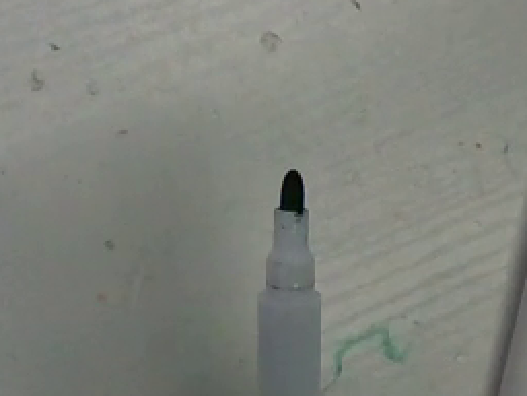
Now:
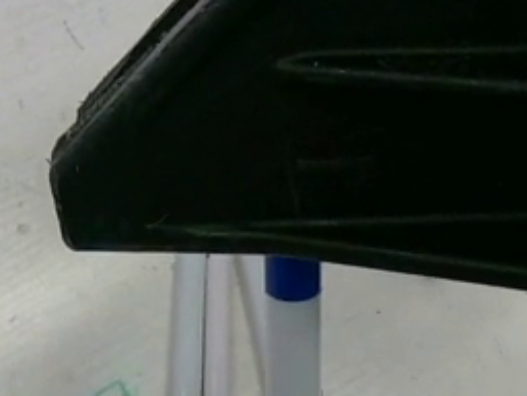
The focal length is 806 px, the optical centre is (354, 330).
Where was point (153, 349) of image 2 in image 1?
[445, 284]
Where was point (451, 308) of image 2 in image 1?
out of view
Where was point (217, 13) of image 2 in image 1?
moved
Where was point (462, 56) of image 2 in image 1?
moved
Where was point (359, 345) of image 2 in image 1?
out of view
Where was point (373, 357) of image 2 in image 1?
out of view
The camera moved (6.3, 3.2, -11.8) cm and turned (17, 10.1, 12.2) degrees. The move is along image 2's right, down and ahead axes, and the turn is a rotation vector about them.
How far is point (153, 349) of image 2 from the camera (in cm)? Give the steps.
Same point in image 1: (445, 284)
Lens distortion: small
Without the rotation = (445, 284) rotated by (-17, -10.1, -12.2) degrees = (317, 522)
Disparity in y = 522 - 349 = 173 px
Pixels from centre = 522 - 330 = 192 px
Depth = (focal length * move down - pixels from centre * move ahead) / disparity = (806 * 3.2 - 192 * (-11.8)) / 173 = (2579.2 - (-2265.6)) / 173 = 4844.8 / 173 = 28.0 cm
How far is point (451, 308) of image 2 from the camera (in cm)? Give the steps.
Same point in image 1: out of view, so can't triangulate
Estimated depth: about 33.1 cm
